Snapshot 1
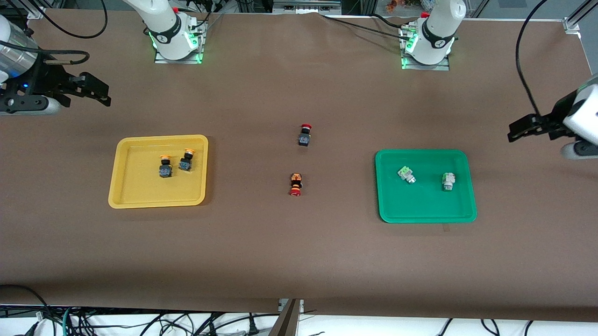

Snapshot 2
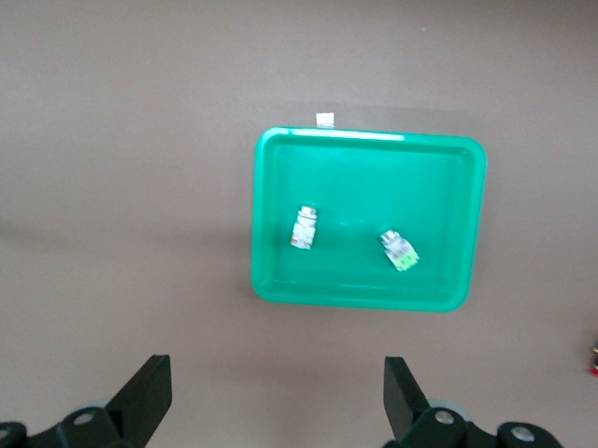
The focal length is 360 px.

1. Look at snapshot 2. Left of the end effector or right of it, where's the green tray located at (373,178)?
Right
